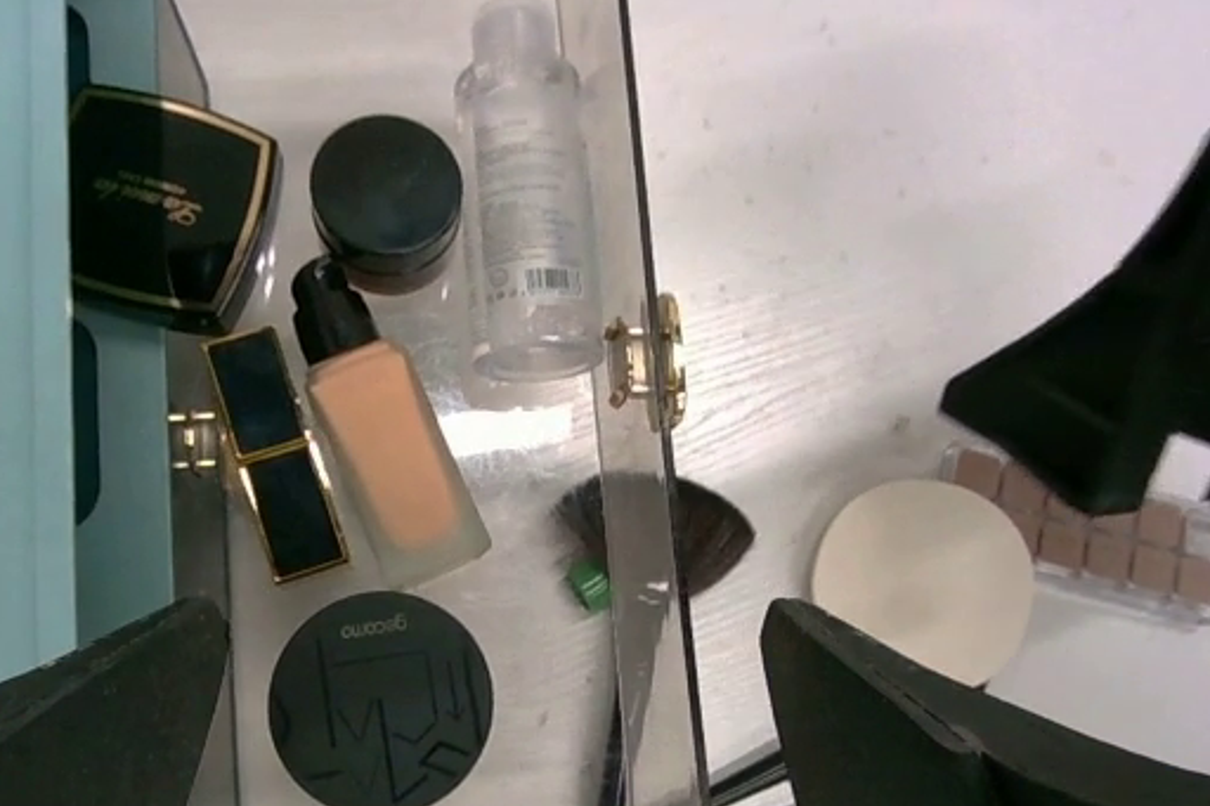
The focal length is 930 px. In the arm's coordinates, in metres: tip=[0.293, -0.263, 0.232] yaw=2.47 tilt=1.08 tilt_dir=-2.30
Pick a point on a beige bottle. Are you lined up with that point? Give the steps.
Beige bottle: at (393, 447)
Where the gripper would land if lowered straight down: (484, 653)
Gap right in the image ≈ -0.026 m
Gap up in the image ≈ 0.057 m
Image right, in the arm's axes = (cos(yaw), sin(yaw)) = (cos(2.47), sin(2.47)) = (-0.783, 0.622)
Image up, in the arm's axes = (-sin(yaw), cos(yaw)) = (-0.622, -0.783)
Move = gap right × image right + gap up × image up = -0.026 × (-0.783, 0.622) + 0.057 × (-0.622, -0.783) = (-0.015, -0.061) m
Goal = tip + move = (0.293, -0.263) + (-0.015, -0.061) = (0.278, -0.324) m
Length of the move = √((-0.015)² + (-0.061)²) = 0.063 m
Lined up (within 0.02 m)? 0.063 ≥ 0.02, so no
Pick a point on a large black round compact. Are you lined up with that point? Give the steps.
Large black round compact: at (384, 703)
Where the gripper would land if lowered straight down: (484, 653)
Gap right in the image ≈ -0.028 m
Gap up in the image ≈ -0.013 m
Image right, in the arm's axes = (cos(yaw), sin(yaw)) = (cos(2.47), sin(2.47)) = (-0.783, 0.622)
Image up, in the arm's axes = (-sin(yaw), cos(yaw)) = (-0.622, -0.783)
Move = gap right × image right + gap up × image up = -0.028 × (-0.783, 0.622) + (-0.013) × (-0.622, -0.783) = (0.030, -0.007) m
Goal = tip + move = (0.293, -0.263) + (0.030, -0.007) = (0.323, -0.270) m
Length of the move = √(0.030² + (-0.007)²) = 0.031 m
Lined up (within 0.02 m)? 0.031 ≥ 0.02, so no
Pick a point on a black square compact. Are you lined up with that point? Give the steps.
Black square compact: at (171, 171)
Where the gripper would land if lowered straight down: (484, 653)
Gap right in the image ≈ -0.095 m
Gap up in the image ≈ 0.143 m
Image right, in the arm's axes = (cos(yaw), sin(yaw)) = (cos(2.47), sin(2.47)) = (-0.783, 0.622)
Image up, in the arm's axes = (-sin(yaw), cos(yaw)) = (-0.622, -0.783)
Move = gap right × image right + gap up × image up = -0.095 × (-0.783, 0.622) + 0.143 × (-0.622, -0.783) = (-0.015, -0.171) m
Goal = tip + move = (0.293, -0.263) + (-0.015, -0.171) = (0.278, -0.434) m
Length of the move = √((-0.015)² + (-0.171)²) = 0.172 m
Lined up (within 0.02 m)? 0.172 ≥ 0.02, so no
